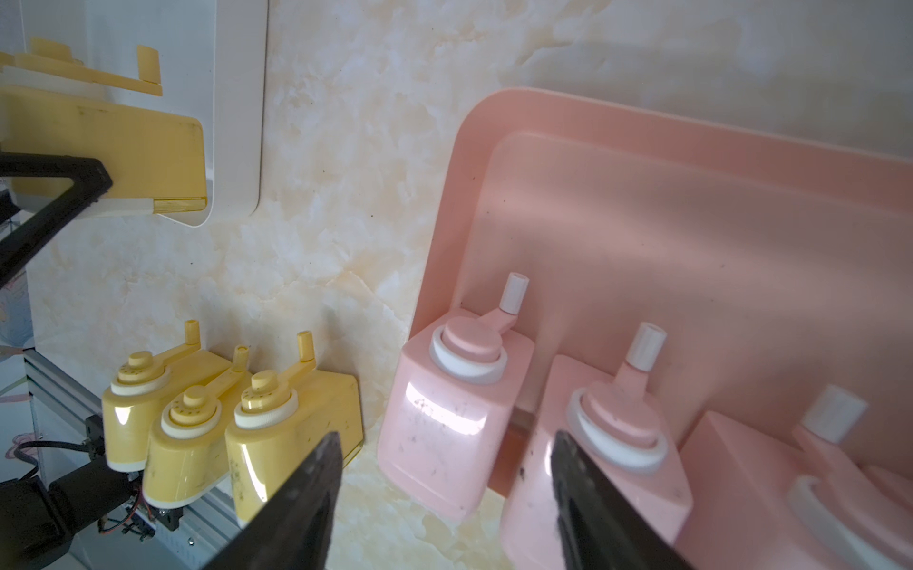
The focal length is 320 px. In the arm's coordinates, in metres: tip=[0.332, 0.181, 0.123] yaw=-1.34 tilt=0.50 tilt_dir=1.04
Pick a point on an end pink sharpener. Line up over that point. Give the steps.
End pink sharpener: pixel (464, 361)
Going straight down, the gripper lands at: (479, 401)
Error right in the picture ≈ -0.008 m
Error up in the picture ≈ 0.012 m
Picture right, in the arm's axes = (cos(yaw), sin(yaw)) = (cos(-1.34), sin(-1.34)) = (0.229, -0.973)
Picture up, in the arm's axes = (-sin(yaw), cos(yaw)) = (0.973, 0.229)
Move = error right × picture right + error up × picture up = -0.008 × (0.229, -0.973) + 0.012 × (0.973, 0.229) = (0.010, 0.011) m
Goal = tip + move = (0.332, 0.181) + (0.010, 0.011) = (0.342, 0.192) m
Length of the move = √(0.010² + 0.011²) = 0.015 m
Lined up before moving (within 0.02 m)? 0.015 < 0.02, so yes
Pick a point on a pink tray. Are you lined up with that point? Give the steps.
Pink tray: pixel (733, 236)
Going straight down, the gripper lands at: (479, 401)
Error right in the picture ≈ 0.100 m
Error up in the picture ≈ 0.060 m
Picture right, in the arm's axes = (cos(yaw), sin(yaw)) = (cos(-1.34), sin(-1.34)) = (0.229, -0.973)
Picture up, in the arm's axes = (-sin(yaw), cos(yaw)) = (0.973, 0.229)
Move = error right × picture right + error up × picture up = 0.100 × (0.229, -0.973) + 0.060 × (0.973, 0.229) = (0.081, -0.084) m
Goal = tip + move = (0.332, 0.181) + (0.081, -0.084) = (0.413, 0.097) m
Length of the move = √(0.081² + (-0.084)²) = 0.117 m
Lined up (within 0.02 m)? 0.117 ≥ 0.02, so no
